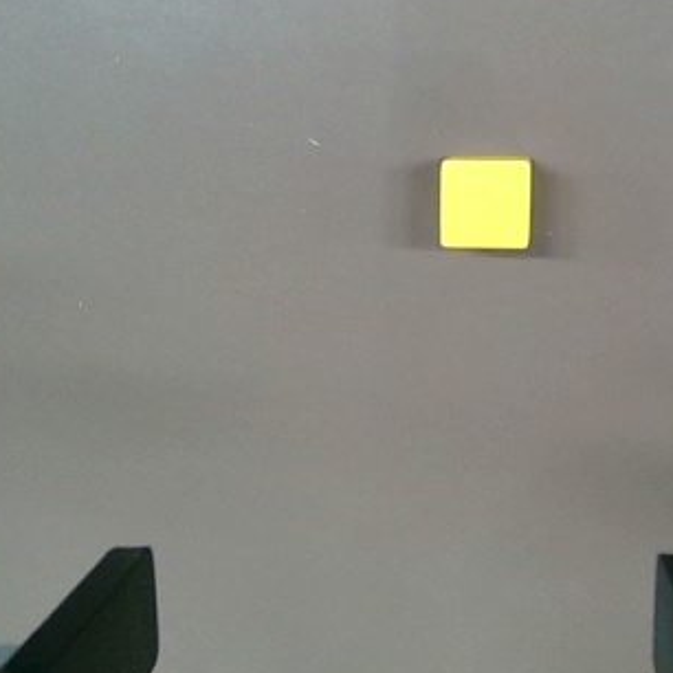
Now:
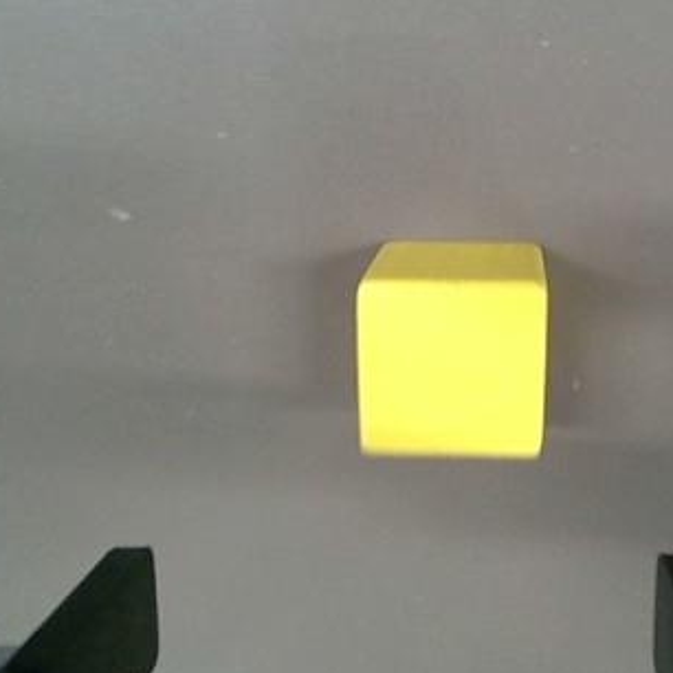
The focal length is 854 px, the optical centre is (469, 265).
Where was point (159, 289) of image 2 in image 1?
[330, 182]
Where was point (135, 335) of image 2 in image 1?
[316, 208]
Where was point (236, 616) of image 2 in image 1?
[362, 374]
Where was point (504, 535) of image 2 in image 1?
[513, 322]
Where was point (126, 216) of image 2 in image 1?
[315, 143]
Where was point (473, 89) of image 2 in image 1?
[496, 75]
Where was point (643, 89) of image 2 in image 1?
[582, 75]
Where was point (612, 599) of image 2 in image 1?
[573, 361]
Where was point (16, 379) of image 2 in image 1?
[250, 233]
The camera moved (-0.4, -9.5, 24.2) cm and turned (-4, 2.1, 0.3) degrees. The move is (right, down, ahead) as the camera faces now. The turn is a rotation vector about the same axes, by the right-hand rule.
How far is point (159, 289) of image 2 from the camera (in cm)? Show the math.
Same point in image 1: (330, 182)
Lens distortion: small
Corrected for the turn = (330, 182) rotated by (4, -2.1, -0.3) degrees = (296, 121)
Disparity in y = 121 - 289 = -168 px
Pixels from centre = 121 - 265 = -144 px
Depth = (focal length * move down - pixels from centre * move ahead) / disparity = (854 * (-9.5) - (-144) * 24.2) / (-168) = (-8113 - (-3484.8)) / (-168) = -4628.2 / (-168) = 27.5 cm
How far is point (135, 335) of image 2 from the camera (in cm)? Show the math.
Same point in image 1: (316, 208)
Lens distortion: small
Corrected for the turn = (316, 208) rotated by (4, -2.1, -0.3) degrees = (282, 148)
Disparity in y = 148 - 335 = -187 px
Pixels from centre = 148 - 265 = -117 px
Depth = (focal length * move down - pixels from centre * move ahead) / disparity = (854 * (-9.5) - (-117) * 24.2) / (-187) = (-8113 - (-2831.4)) / (-187) = -5281.6 / (-187) = 28.2 cm
